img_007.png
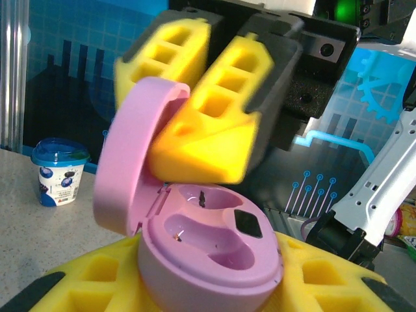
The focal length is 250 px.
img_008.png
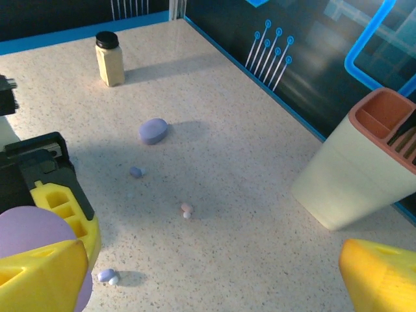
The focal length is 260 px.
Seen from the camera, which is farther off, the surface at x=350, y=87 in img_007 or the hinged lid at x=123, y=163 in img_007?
surface at x=350, y=87 in img_007
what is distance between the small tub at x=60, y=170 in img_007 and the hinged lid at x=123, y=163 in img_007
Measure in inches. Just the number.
17.9
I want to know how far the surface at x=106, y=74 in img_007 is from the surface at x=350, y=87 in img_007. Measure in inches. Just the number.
24.1
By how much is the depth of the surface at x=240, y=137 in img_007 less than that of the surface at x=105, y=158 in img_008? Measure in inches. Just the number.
14.8
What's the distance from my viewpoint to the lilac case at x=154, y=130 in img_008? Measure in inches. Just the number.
19.1
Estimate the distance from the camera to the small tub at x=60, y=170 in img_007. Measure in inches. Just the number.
17.6
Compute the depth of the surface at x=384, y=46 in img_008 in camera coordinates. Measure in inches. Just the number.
17.6
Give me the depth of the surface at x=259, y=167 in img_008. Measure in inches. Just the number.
20.1
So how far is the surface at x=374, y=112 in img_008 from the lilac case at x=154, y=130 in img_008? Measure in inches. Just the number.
14.7
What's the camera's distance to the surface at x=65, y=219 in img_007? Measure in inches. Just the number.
17.7
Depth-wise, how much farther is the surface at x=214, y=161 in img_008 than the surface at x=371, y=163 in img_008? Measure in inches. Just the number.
6.8
